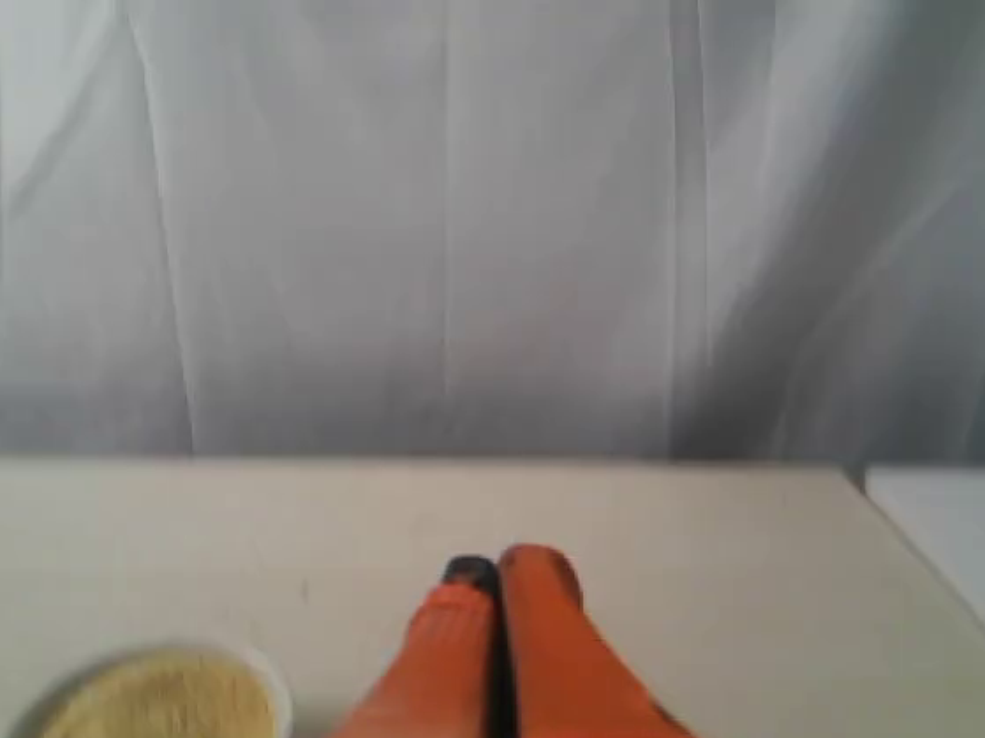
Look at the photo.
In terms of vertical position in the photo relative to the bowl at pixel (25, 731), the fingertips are further up.
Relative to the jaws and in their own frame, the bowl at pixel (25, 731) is 209 millimetres to the left, 211 millimetres down and 218 millimetres forward.
